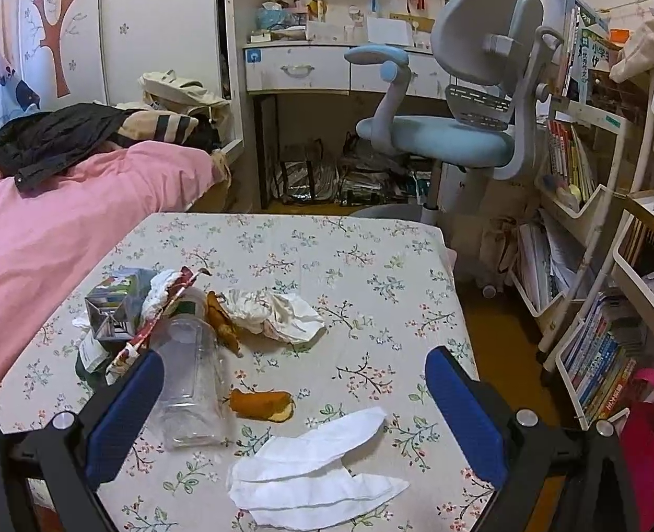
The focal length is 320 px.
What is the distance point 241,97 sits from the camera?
109.6 cm

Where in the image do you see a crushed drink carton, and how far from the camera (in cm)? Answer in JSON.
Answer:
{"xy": [113, 304], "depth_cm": 22.9}

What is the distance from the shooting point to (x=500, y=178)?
25.50 inches

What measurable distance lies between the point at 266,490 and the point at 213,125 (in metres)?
1.16

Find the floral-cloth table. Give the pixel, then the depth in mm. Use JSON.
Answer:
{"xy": [372, 268], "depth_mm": 424}

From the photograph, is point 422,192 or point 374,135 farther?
point 422,192

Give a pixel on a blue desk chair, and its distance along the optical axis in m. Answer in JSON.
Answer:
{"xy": [445, 126], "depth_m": 0.656}

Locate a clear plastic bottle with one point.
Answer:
(191, 383)

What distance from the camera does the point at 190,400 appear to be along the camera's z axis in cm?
19.6

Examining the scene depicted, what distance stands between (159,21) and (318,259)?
1267mm

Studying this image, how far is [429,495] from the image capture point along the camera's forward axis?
0.18 m

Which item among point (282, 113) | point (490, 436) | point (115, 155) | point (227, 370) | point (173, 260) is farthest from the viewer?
point (282, 113)

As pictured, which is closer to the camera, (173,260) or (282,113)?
(173,260)

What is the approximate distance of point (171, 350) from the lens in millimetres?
227

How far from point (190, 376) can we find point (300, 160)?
4.857 feet

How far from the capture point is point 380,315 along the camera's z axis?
1.147ft

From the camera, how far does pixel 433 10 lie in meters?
1.26

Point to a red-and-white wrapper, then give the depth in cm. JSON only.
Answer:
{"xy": [158, 320], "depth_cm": 24.2}

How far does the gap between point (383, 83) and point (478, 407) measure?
4.210 feet

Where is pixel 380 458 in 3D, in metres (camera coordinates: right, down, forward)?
(0.044, 0.146, 0.212)

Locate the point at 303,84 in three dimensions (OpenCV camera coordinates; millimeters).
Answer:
(-76, -706, 1111)

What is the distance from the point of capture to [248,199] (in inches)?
54.85
